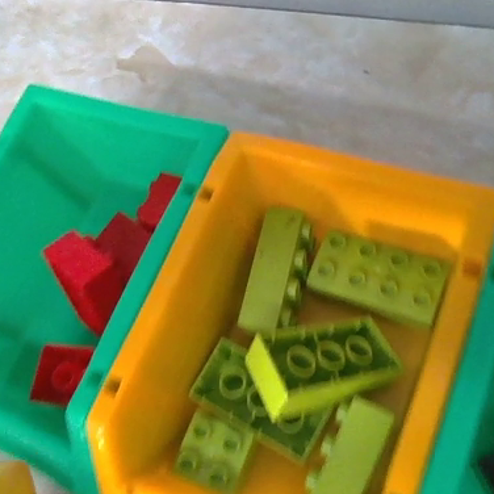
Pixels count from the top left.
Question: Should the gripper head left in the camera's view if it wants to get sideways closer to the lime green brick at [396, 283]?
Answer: no

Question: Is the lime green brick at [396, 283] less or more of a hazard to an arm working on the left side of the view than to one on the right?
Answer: less

